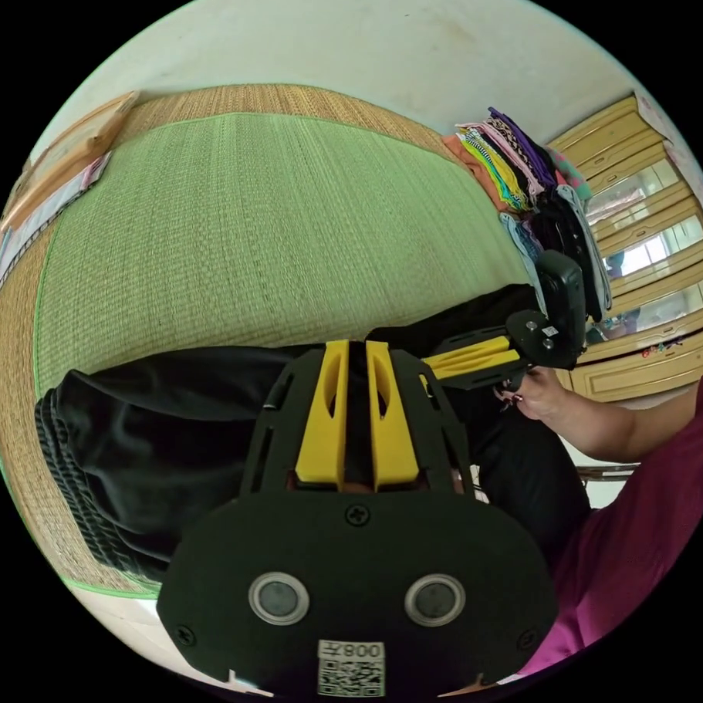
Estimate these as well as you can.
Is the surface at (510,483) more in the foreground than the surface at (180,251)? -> No
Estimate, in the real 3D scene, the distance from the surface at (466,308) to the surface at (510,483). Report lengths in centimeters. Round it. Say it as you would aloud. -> Forty-nine centimetres
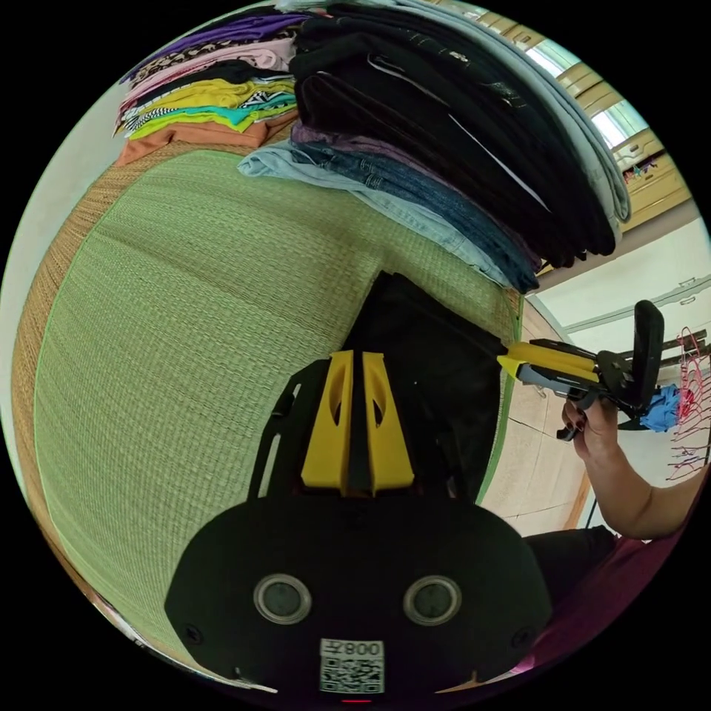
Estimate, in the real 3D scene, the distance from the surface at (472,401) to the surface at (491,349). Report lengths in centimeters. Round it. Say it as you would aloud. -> Thirteen centimetres
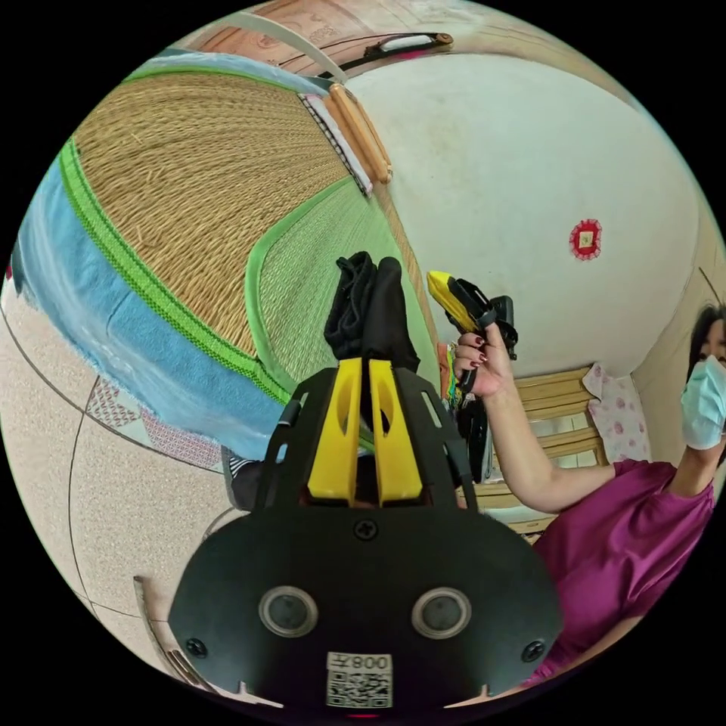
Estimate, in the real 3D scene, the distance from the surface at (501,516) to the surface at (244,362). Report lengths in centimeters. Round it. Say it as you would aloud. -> Three hundred fifty centimetres
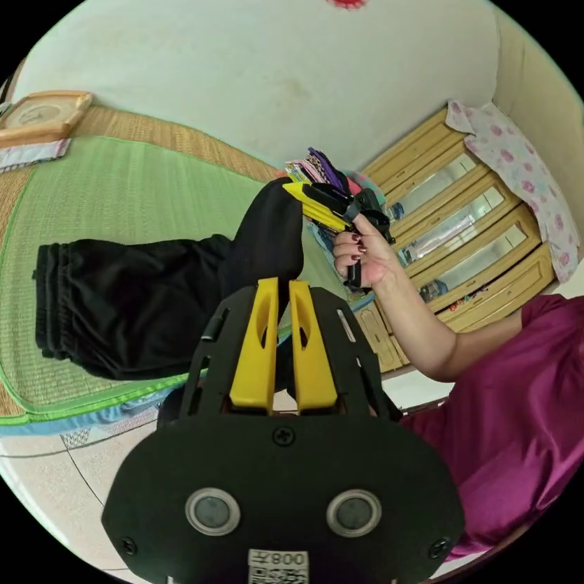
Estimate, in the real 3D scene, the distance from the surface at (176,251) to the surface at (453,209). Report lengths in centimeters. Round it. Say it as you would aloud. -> Two hundred ninety-nine centimetres
